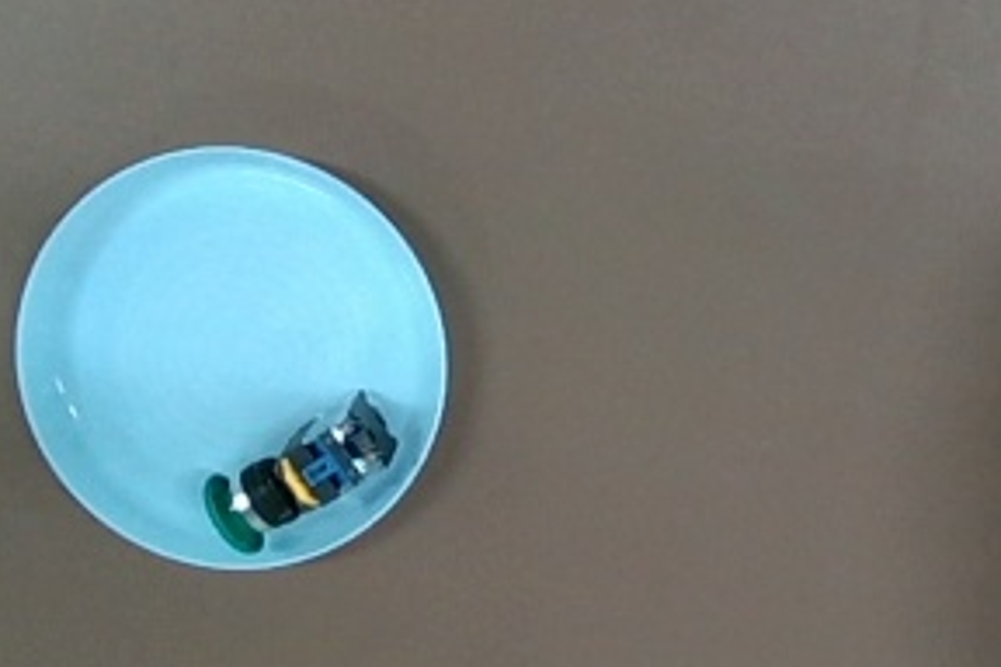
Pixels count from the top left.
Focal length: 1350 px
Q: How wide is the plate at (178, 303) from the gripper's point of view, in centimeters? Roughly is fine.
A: 18 centimeters.
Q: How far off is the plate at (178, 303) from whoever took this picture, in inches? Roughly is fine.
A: 23 inches.
